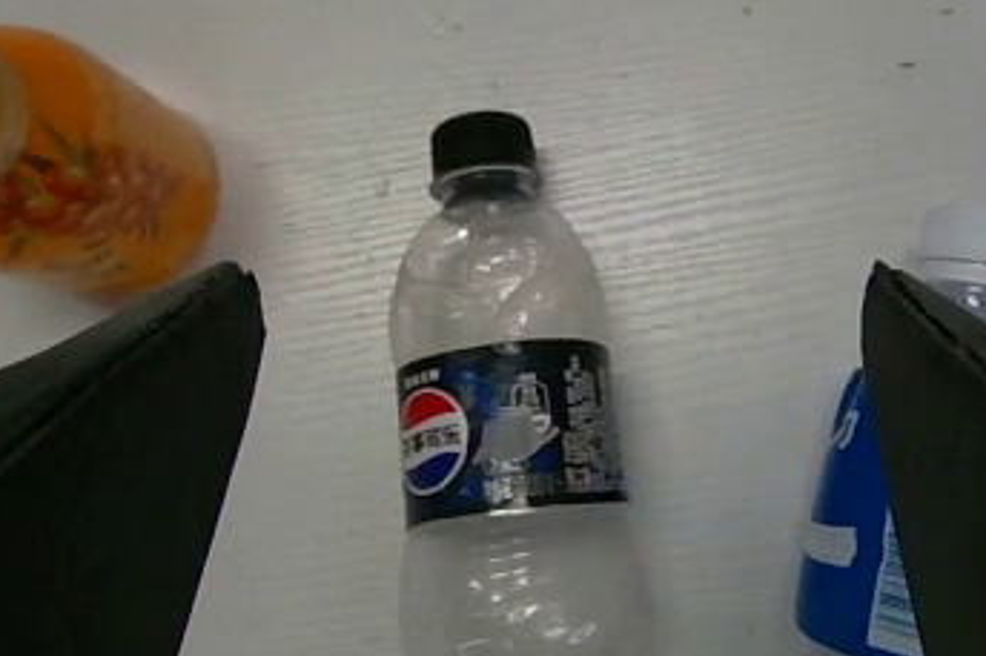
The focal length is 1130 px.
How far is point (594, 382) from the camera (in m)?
0.29
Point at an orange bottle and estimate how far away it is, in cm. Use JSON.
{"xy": [10, 153], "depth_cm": 25.8}
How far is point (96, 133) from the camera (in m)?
0.28
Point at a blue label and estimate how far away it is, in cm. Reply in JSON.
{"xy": [505, 425], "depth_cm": 27.3}
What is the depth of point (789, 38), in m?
0.35
